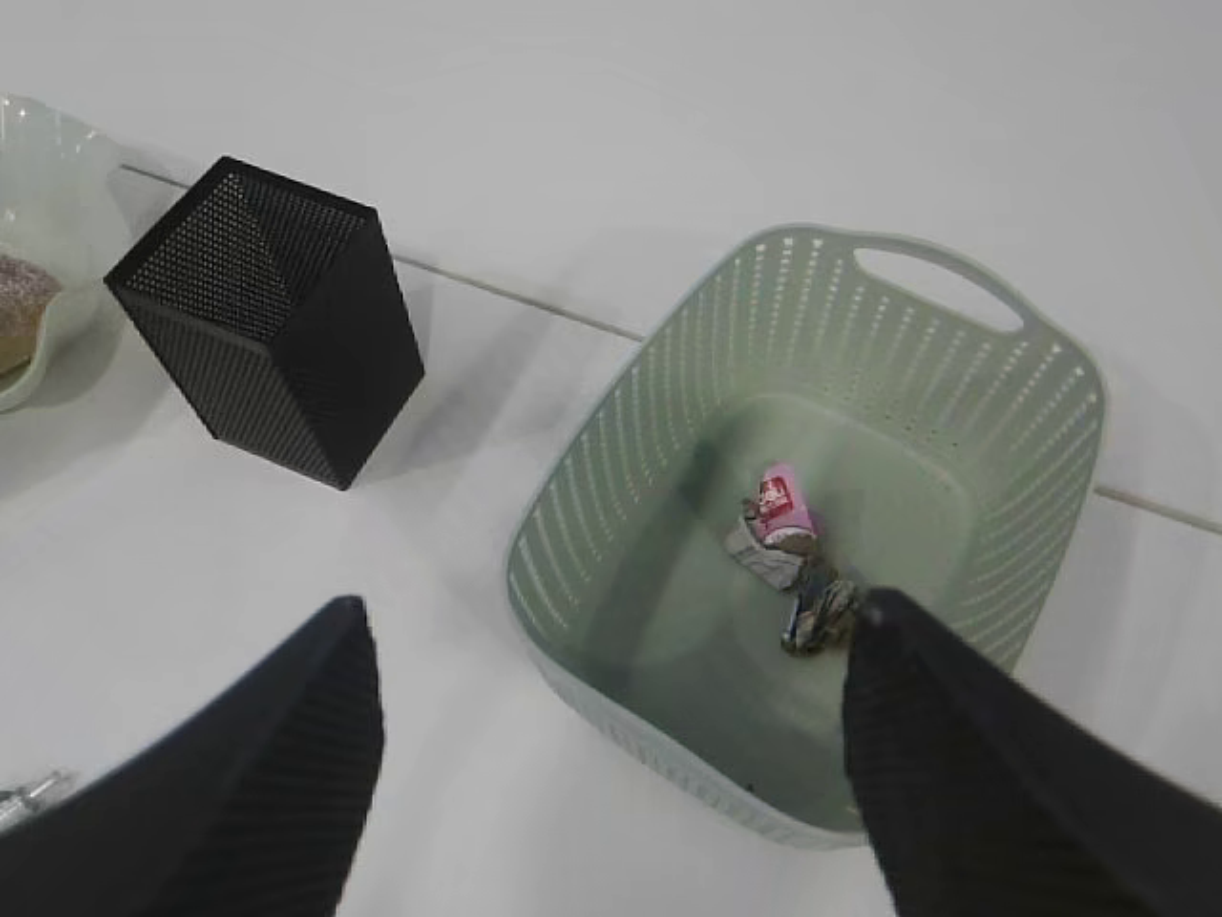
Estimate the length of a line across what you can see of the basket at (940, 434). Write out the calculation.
Physical size ~ 16.0 cm
Edge pixels: (624, 373), (1012, 664)
Apparent size = sqrt((1012 - 624)**2 + (664 - 373)**2) = 485 px
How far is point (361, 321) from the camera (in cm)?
37.6
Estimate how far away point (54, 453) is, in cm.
42.7
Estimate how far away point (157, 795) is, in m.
0.075
